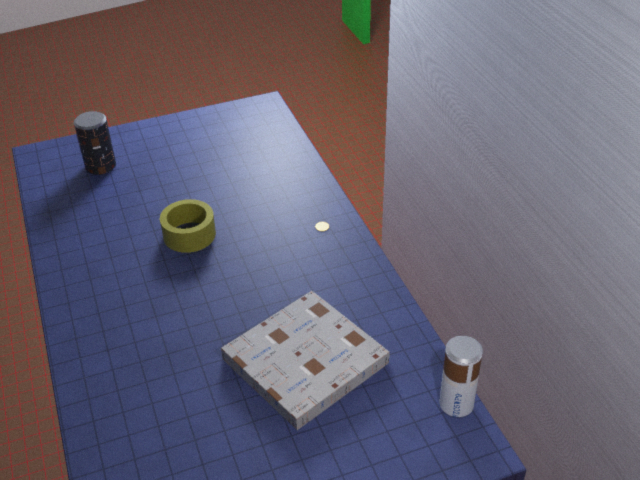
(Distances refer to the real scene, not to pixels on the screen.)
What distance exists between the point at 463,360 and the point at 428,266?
99.7 centimetres

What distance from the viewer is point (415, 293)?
7.615ft

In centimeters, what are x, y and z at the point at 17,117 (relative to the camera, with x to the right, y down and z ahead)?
(-123.9, -50.2, 340.4)

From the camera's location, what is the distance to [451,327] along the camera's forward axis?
2.134 m

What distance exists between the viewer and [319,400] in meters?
1.270

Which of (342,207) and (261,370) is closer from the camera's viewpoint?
(261,370)

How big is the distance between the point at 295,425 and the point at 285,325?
0.624 feet

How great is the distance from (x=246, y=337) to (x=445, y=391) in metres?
0.339

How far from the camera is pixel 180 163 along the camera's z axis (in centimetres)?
179.3

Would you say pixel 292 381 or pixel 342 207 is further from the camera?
pixel 342 207

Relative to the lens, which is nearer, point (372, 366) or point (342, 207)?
point (372, 366)

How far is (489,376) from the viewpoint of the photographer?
1.985 m

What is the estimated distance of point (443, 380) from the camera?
124.7cm

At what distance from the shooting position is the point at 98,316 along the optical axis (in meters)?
1.454

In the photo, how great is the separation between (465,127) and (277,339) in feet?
2.269

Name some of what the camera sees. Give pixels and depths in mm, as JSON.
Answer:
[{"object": "can", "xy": [95, 142], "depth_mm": 1710}]

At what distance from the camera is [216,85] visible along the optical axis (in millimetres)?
3564

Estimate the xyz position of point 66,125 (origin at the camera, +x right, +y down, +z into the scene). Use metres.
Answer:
(-1.022, -0.462, 3.352)
